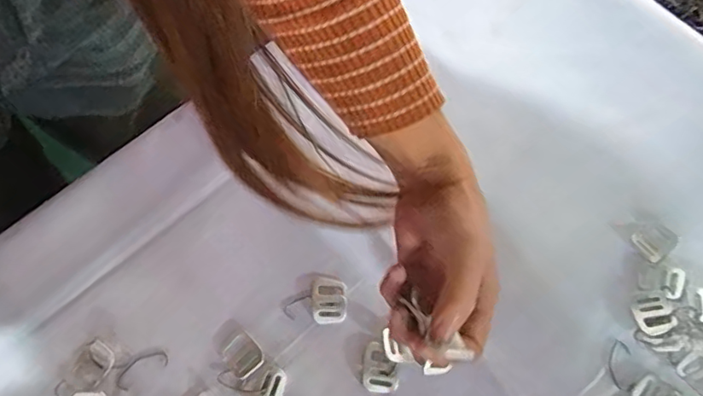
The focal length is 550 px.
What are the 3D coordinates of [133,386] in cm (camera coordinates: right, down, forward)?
(-15.6, 13.5, 39.2)

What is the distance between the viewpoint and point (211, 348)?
15.81 inches

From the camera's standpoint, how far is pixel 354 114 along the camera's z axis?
0.327m

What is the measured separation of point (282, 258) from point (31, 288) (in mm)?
194

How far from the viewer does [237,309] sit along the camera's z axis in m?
0.413

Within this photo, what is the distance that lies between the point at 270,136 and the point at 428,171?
0.103 meters

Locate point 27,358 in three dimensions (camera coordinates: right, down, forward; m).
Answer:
(-0.236, 0.117, 0.400)

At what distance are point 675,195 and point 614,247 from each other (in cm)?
6.7

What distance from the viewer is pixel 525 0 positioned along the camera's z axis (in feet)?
1.696

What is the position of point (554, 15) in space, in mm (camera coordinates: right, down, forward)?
(188, -169, 507)

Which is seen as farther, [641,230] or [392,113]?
[641,230]

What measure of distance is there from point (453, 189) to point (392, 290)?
0.072 m

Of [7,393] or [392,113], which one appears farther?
[7,393]

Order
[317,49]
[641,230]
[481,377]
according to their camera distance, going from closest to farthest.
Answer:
[317,49] → [481,377] → [641,230]

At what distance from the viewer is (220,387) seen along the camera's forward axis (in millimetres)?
389

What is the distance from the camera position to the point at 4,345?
40.5cm

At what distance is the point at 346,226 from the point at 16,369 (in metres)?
0.273

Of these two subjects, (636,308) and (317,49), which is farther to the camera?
(636,308)

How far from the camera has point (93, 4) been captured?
401mm

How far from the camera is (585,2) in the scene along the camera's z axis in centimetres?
51.1

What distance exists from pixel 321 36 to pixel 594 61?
297 millimetres

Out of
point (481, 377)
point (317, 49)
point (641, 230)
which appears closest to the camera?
point (317, 49)

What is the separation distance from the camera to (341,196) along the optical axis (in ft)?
1.065
